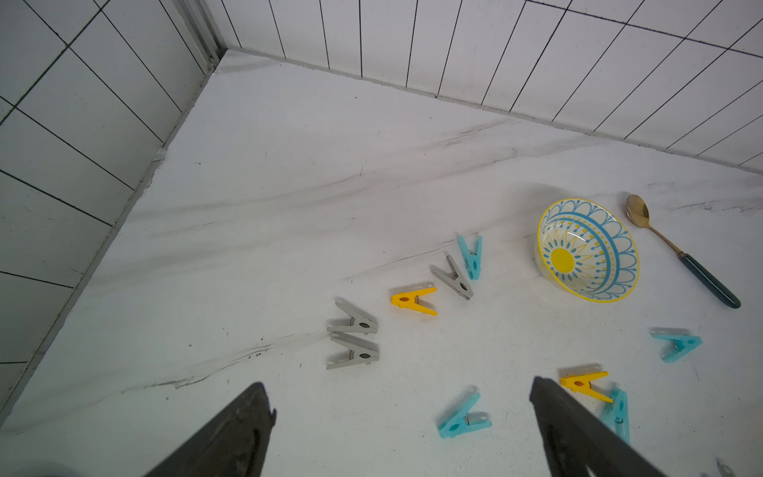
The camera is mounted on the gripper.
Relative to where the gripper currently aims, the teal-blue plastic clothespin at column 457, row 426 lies 66 mm to the right and 197 mm down.
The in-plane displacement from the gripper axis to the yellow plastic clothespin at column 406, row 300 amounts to 16 mm to the right and 115 mm down.
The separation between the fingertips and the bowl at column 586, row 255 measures 363 mm.
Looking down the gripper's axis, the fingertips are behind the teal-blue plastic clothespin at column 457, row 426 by 102 mm.
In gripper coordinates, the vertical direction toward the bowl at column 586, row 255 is down.
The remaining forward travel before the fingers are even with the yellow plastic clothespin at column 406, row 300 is 189 mm.
